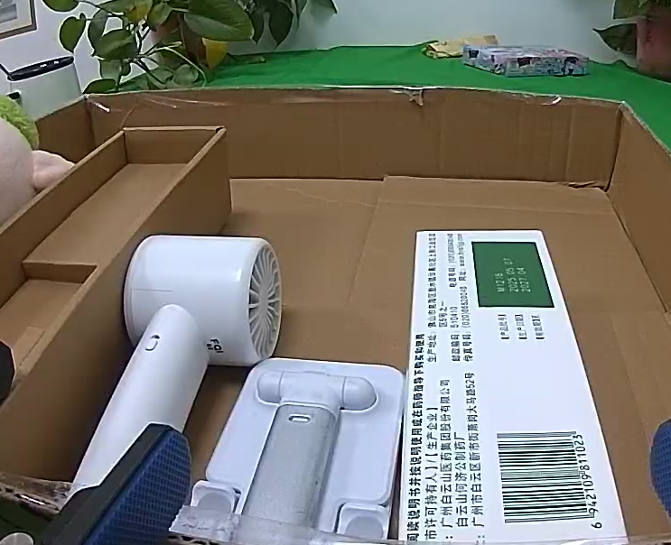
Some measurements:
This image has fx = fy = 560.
small patterned packet pixel = <526, 60>
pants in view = no
straight-line distance the spot at <71, 271> to the white hair dryer seen at <187, 325> = 0.09 m
camera depth of the white folding stand = 0.20 m
